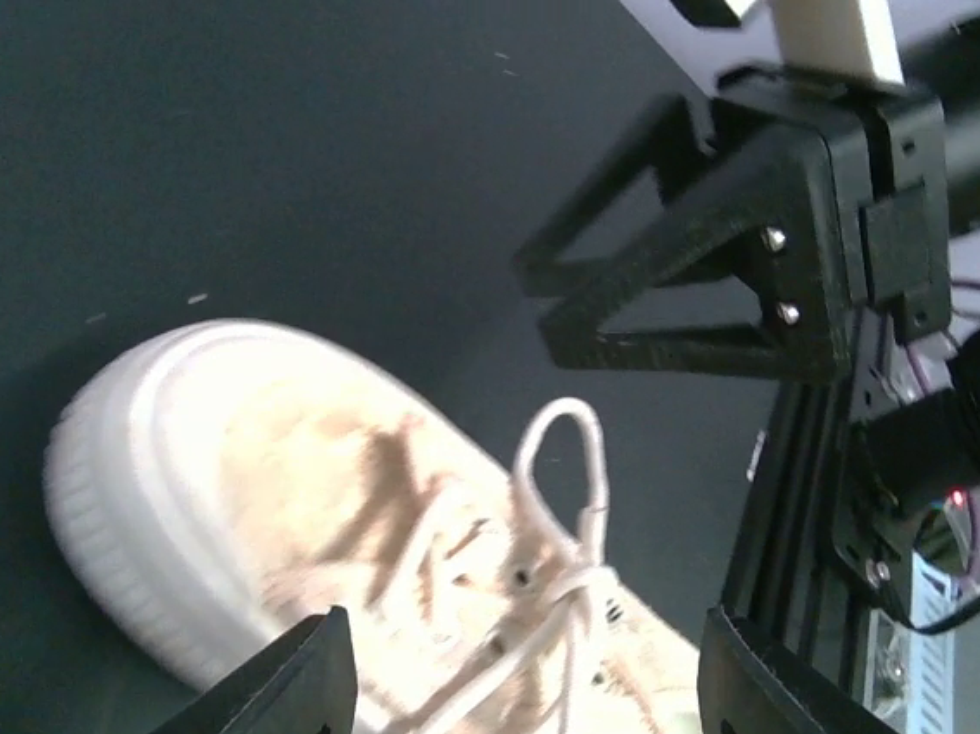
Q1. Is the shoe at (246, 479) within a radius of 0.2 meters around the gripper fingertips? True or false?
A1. true

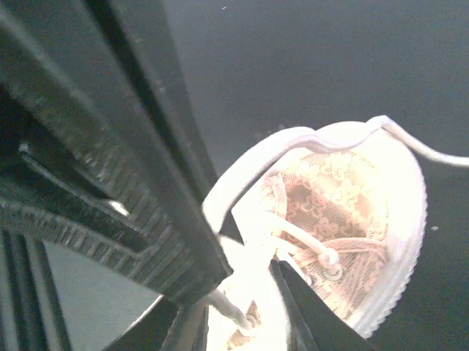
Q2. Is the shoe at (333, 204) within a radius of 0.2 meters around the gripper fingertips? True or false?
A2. true

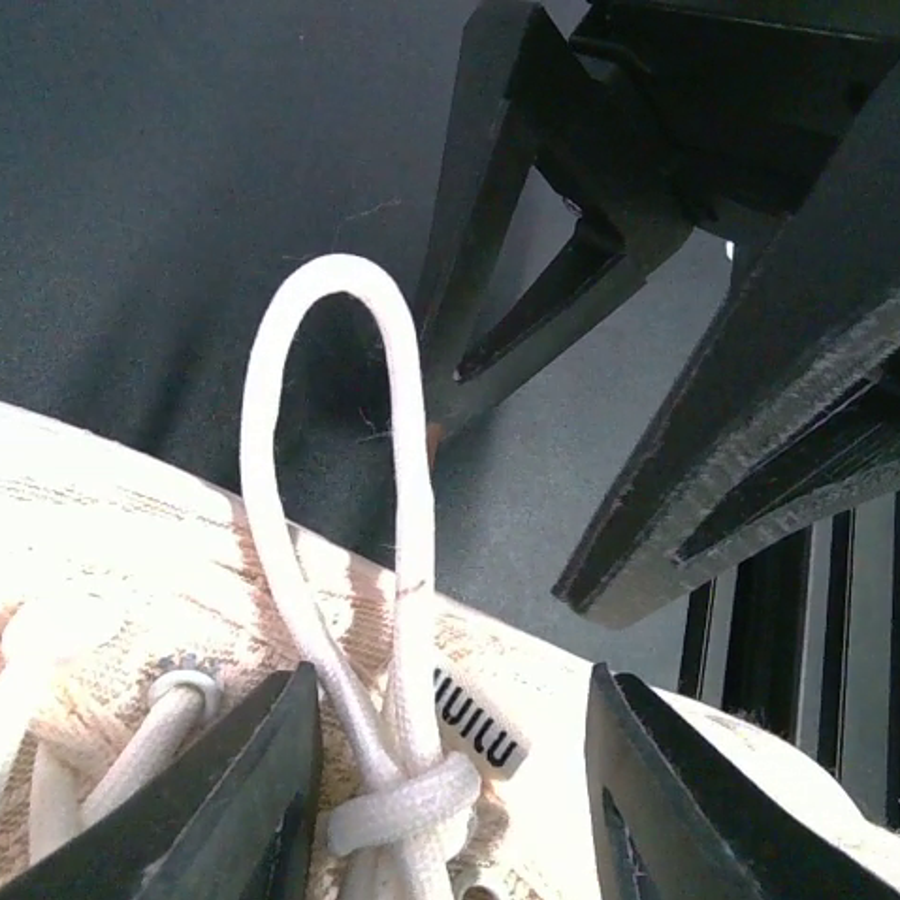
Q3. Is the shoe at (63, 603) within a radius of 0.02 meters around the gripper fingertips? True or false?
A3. false

